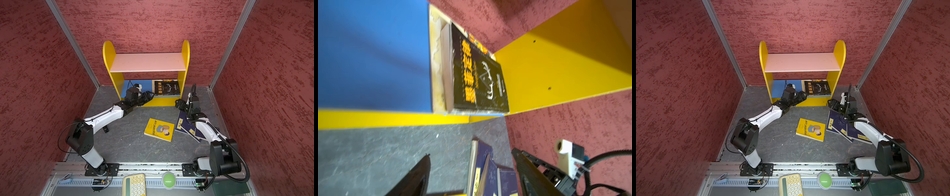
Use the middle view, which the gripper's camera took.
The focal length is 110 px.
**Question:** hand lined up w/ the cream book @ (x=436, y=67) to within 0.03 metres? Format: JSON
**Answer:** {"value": false}

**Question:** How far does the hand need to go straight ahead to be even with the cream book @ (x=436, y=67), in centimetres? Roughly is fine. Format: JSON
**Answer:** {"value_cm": 12}

